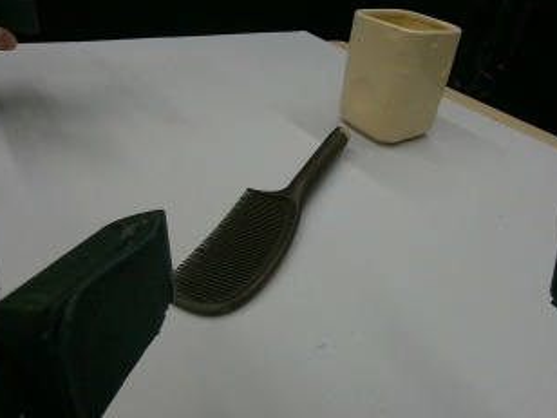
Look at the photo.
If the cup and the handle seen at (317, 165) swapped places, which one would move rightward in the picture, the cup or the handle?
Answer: the handle
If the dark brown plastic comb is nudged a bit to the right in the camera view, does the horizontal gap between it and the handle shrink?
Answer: yes
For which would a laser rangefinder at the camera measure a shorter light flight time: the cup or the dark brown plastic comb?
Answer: the dark brown plastic comb
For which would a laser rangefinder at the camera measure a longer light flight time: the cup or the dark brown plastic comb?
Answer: the cup
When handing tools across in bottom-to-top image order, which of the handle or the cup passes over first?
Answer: the handle
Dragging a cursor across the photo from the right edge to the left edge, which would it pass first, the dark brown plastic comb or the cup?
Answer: the cup
